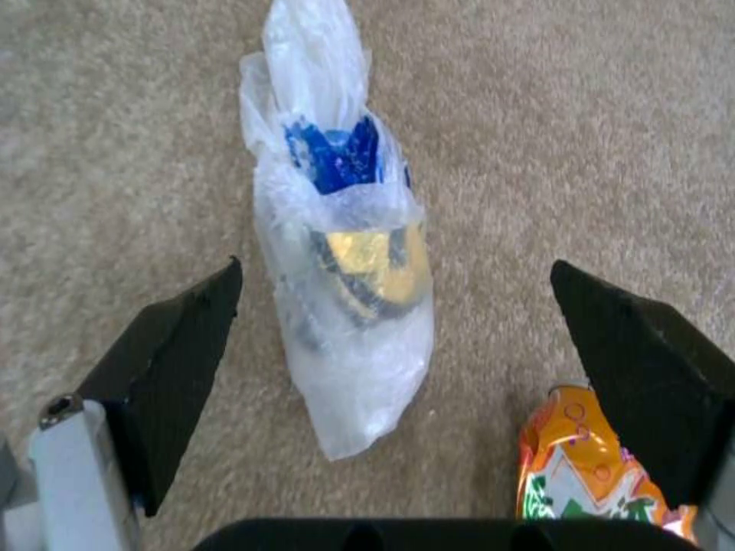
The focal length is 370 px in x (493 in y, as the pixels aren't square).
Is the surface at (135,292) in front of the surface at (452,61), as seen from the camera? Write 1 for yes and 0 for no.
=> 1
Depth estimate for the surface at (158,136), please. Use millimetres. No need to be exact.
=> 192 millimeters
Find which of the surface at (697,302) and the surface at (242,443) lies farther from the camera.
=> the surface at (697,302)
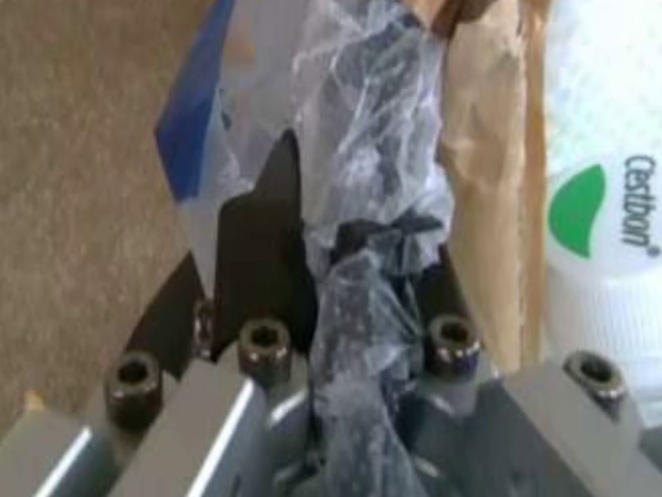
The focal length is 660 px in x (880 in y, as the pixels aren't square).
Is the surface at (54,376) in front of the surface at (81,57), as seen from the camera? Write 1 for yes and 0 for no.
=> 1
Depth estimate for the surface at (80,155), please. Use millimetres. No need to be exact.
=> 458 millimeters
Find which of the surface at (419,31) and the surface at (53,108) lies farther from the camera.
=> the surface at (53,108)
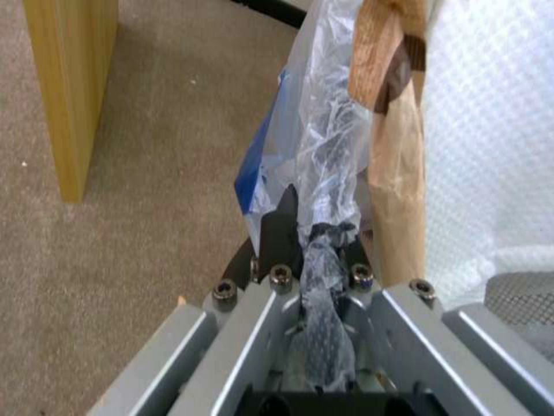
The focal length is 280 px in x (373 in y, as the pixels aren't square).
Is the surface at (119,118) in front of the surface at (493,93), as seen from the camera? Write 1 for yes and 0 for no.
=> 0
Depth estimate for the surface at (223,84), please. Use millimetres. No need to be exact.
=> 700 millimeters
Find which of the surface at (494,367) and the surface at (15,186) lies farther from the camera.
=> the surface at (15,186)
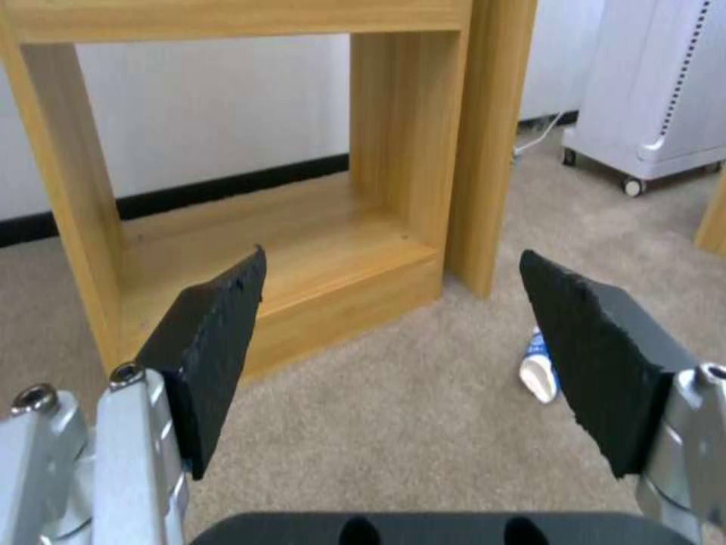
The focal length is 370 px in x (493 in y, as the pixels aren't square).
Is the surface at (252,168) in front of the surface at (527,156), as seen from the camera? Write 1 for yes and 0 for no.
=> 1
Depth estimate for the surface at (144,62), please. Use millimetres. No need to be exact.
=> 918 millimeters
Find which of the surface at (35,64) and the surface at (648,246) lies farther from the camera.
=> the surface at (648,246)
